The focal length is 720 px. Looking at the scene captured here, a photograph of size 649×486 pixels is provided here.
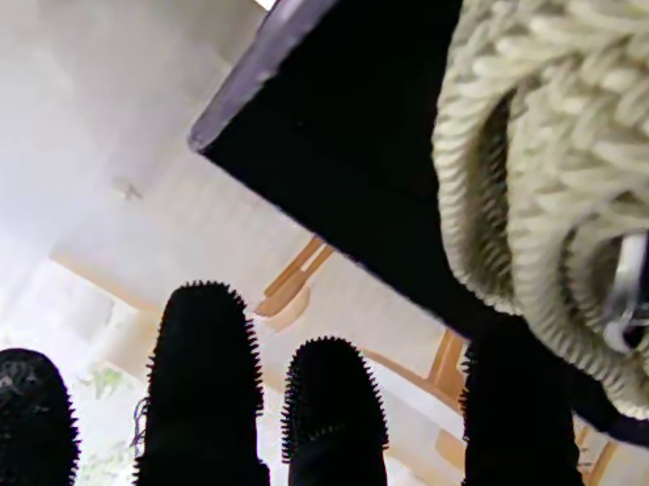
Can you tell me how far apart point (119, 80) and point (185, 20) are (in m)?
0.063

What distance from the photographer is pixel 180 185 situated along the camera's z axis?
1.605ft

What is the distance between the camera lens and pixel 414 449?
22.90 inches

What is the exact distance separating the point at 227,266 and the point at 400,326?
6.29 inches

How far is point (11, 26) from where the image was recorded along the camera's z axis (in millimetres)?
447

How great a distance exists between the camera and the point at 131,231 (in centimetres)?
47.1

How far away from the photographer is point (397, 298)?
0.580 meters

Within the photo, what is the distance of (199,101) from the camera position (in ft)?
1.638

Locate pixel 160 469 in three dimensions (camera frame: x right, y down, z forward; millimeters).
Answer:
(-22, 31, 96)

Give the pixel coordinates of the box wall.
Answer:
[342, 108]

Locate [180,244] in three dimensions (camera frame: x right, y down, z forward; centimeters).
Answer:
(-9.6, 0.2, 48.7)

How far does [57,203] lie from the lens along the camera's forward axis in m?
0.449

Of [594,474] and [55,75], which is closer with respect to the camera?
[55,75]

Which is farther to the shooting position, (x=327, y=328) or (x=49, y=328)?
(x=327, y=328)

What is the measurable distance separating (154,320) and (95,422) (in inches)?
2.93

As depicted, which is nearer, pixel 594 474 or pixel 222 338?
pixel 222 338

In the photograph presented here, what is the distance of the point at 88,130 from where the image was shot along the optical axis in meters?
0.462

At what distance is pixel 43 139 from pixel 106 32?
82mm
